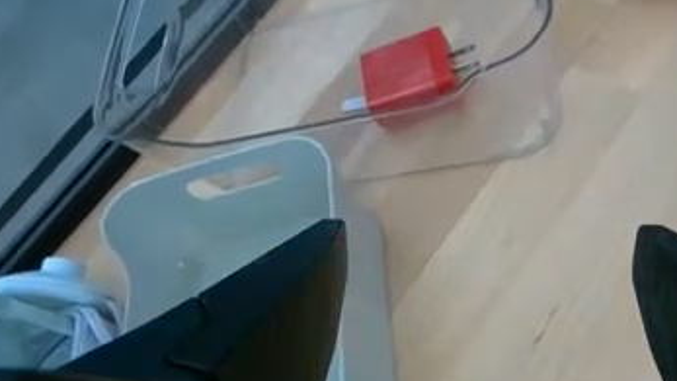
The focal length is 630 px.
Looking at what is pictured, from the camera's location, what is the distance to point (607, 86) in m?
0.351

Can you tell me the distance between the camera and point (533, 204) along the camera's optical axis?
0.345m

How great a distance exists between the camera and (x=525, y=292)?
1.076 feet

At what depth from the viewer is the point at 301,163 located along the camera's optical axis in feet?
1.119

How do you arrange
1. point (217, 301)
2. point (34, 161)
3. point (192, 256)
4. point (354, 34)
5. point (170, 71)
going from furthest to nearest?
point (34, 161)
point (170, 71)
point (354, 34)
point (192, 256)
point (217, 301)

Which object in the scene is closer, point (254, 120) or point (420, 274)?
point (420, 274)

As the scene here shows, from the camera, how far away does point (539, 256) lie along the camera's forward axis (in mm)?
332

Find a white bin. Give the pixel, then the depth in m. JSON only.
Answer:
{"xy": [238, 204], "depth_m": 0.376}

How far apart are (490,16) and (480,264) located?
0.560 ft

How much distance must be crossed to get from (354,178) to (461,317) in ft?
0.374

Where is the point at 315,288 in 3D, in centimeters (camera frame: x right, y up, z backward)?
(-0.3, -1.3, -9.0)

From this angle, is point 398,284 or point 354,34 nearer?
point 398,284

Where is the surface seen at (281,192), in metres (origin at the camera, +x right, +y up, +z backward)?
(-0.031, 0.000, -0.368)

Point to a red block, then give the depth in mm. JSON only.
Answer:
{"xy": [408, 77], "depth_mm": 378}

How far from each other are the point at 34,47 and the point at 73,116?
1.318 feet

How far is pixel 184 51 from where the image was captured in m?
0.502

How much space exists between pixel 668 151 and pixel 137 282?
0.301 metres

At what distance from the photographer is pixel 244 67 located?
1.594ft

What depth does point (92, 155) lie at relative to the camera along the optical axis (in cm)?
49.2
